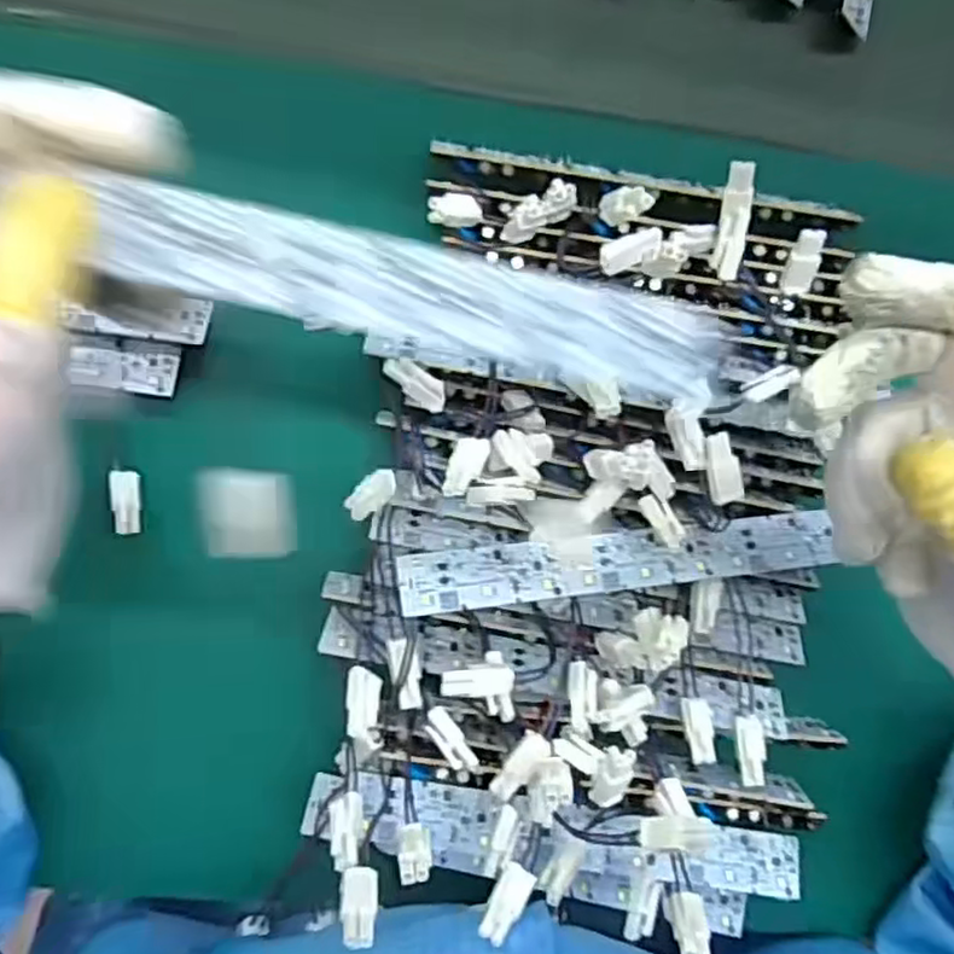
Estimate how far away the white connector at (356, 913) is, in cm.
24.0
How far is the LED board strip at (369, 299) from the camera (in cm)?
21.1
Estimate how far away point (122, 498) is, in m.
0.325
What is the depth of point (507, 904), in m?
0.258
